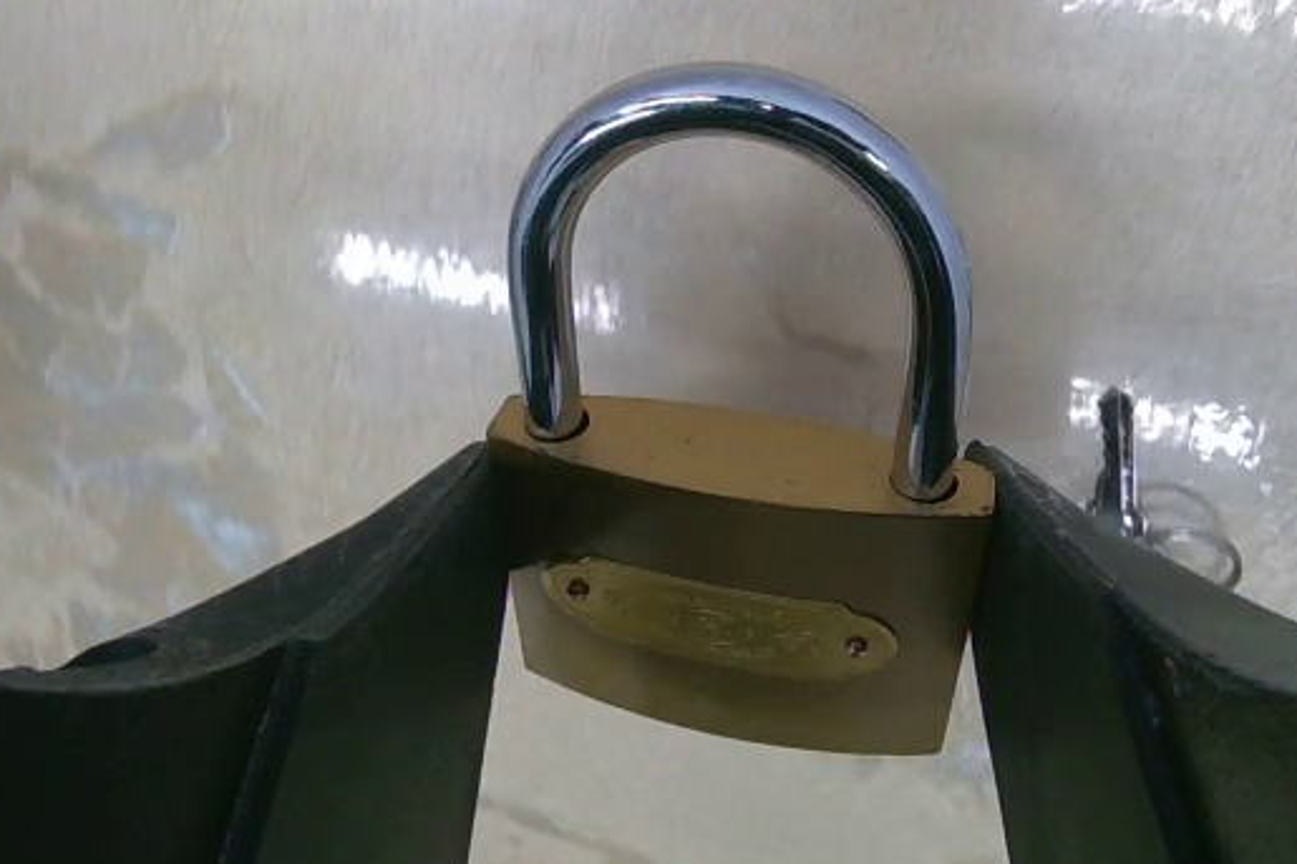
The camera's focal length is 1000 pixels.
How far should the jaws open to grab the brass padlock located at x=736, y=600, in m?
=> About 0.053 meters
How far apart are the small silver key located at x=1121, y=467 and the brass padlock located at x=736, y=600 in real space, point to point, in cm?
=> About 8.5 centimeters
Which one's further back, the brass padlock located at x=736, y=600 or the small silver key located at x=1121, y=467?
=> The small silver key
